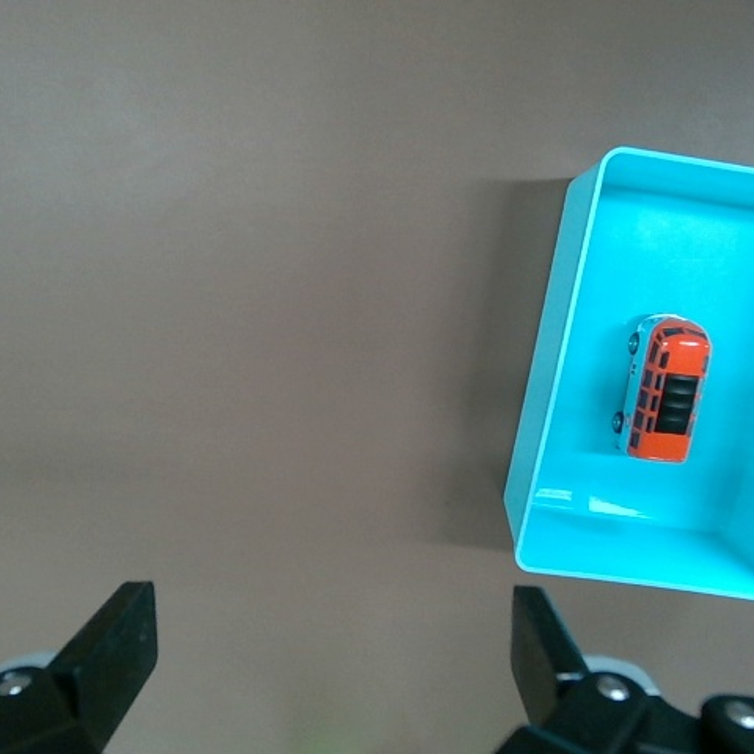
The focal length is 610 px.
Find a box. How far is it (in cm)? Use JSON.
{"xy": [544, 426], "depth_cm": 45.2}
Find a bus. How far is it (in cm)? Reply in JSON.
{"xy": [666, 390], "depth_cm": 49.6}
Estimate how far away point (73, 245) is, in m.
0.517
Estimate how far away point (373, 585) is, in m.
0.588
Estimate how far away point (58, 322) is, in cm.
53.1
